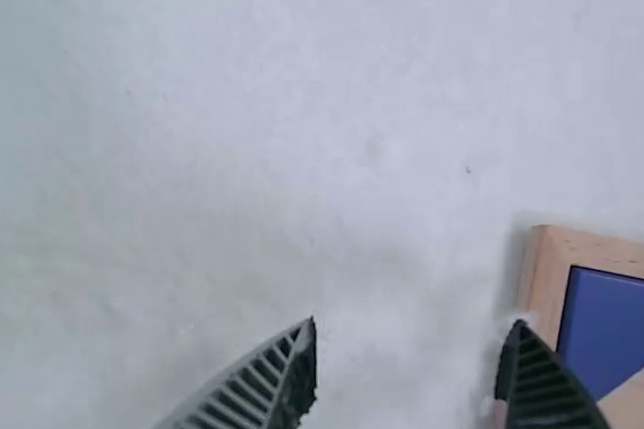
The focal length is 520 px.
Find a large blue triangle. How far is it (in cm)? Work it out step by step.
Location: (622, 322)
Edges: (622, 383), (643, 281)
Apparent size = sqrt((643 - 622)**2 + (383 - 281)**2) = 104 px
Real size ~ 2.8 cm
Depth = focal length * real size / apparent size = 520 * 2.8 / 104 = 14.0 cm
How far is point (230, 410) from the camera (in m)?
0.098
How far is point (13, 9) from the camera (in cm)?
13.7
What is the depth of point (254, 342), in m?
0.141
